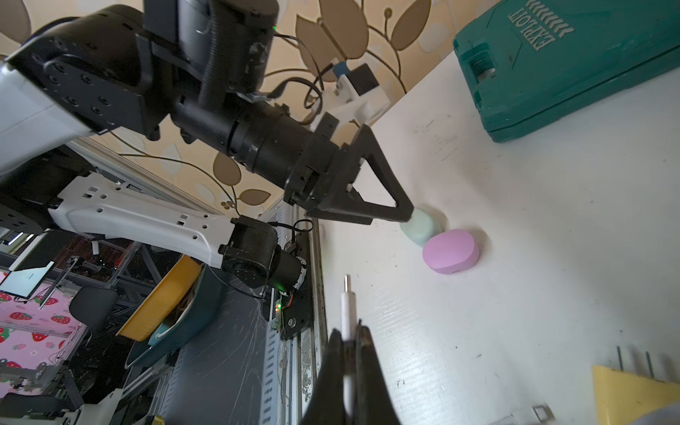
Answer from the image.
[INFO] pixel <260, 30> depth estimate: 17.5 cm
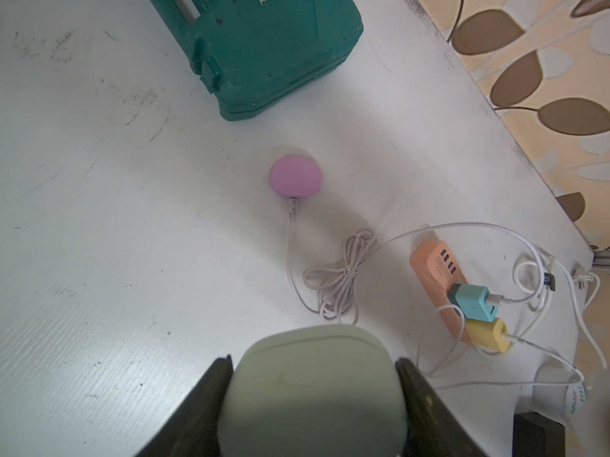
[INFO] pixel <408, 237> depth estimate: 37.0 cm
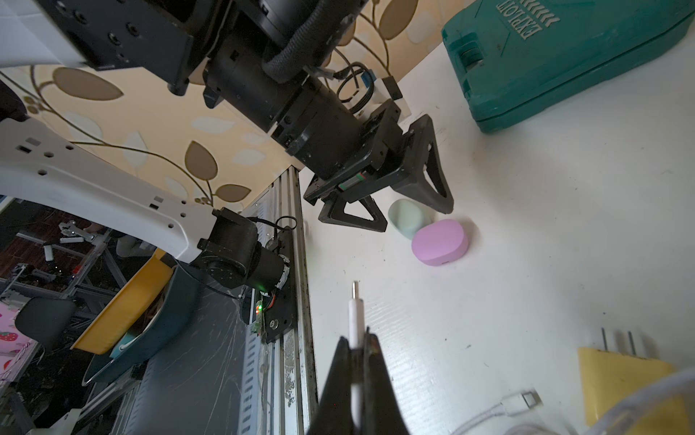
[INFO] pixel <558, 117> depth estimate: 26.8 cm
